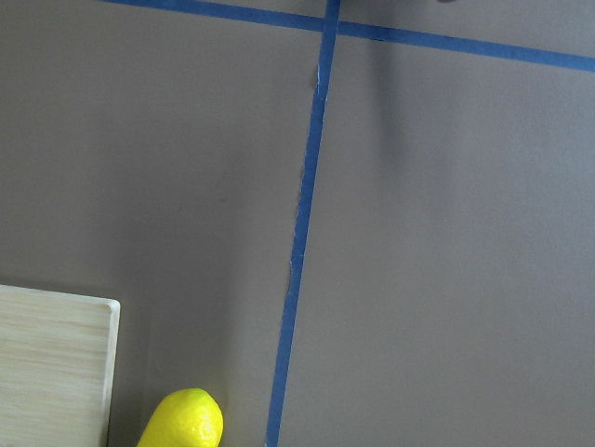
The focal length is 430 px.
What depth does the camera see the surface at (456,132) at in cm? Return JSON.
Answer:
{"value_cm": 33.1}
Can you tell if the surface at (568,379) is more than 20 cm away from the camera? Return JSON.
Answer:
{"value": true}
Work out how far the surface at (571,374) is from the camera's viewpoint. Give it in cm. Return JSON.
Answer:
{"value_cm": 34.1}
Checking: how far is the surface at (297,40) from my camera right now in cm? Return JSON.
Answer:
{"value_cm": 32.7}
